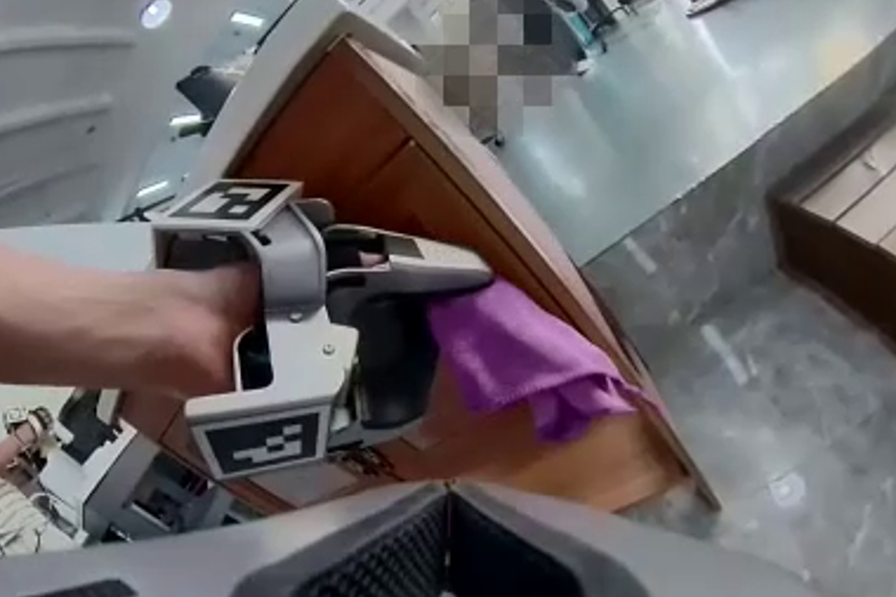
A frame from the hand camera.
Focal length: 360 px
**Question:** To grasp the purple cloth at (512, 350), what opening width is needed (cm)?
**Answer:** 6.5 centimeters

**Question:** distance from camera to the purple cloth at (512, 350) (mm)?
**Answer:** 207 millimeters

